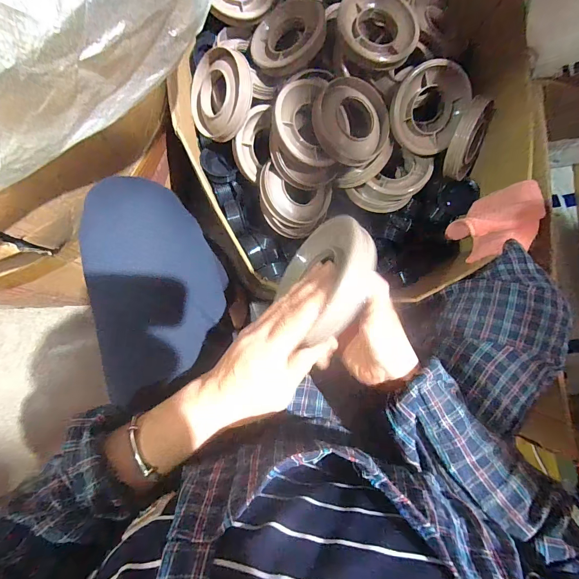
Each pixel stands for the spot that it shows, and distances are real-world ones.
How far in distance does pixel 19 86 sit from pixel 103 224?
0.448 feet

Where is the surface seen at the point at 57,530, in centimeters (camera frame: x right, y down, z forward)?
(-16.3, 17.0, 22.1)

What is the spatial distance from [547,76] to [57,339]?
1032 millimetres

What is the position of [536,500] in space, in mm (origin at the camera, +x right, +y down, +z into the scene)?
(208, 178, 265)

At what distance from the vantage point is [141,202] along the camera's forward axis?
1.045ft

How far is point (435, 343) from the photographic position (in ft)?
1.335

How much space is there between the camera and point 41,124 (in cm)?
21.6

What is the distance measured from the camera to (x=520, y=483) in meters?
0.269

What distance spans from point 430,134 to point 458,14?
260 millimetres

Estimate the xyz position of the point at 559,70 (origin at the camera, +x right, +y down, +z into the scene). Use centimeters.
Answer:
(37.4, -30.3, 44.7)

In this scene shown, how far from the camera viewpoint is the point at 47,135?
225 mm

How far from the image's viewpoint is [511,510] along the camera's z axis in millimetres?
258

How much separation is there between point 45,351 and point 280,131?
70.1cm

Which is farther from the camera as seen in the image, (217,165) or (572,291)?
(572,291)

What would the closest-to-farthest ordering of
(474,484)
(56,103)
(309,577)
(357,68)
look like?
(309,577), (56,103), (474,484), (357,68)

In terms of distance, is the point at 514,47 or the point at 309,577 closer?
the point at 309,577

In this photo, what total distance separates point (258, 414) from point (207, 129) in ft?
1.587

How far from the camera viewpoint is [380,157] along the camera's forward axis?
526 mm

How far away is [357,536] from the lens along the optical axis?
192mm

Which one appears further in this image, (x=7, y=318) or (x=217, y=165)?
(x=7, y=318)

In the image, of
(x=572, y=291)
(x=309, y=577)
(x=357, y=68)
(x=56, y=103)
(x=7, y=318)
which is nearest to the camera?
(x=309, y=577)

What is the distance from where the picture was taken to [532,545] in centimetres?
24.5

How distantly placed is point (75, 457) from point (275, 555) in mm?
170
